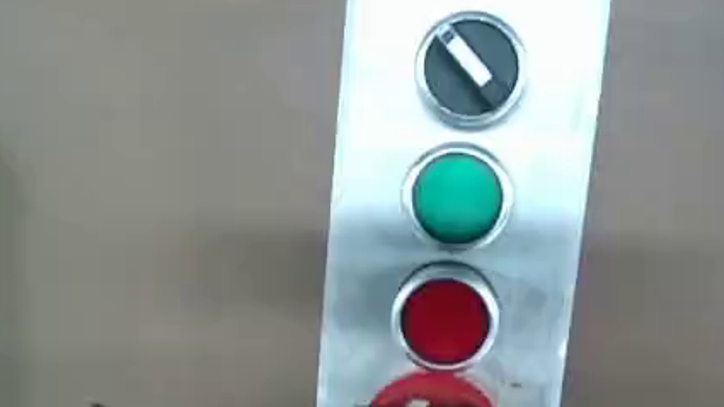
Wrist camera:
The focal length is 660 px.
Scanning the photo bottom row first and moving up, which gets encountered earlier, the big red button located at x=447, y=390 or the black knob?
the big red button

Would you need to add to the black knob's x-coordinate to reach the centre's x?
no

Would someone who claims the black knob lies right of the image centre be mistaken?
no

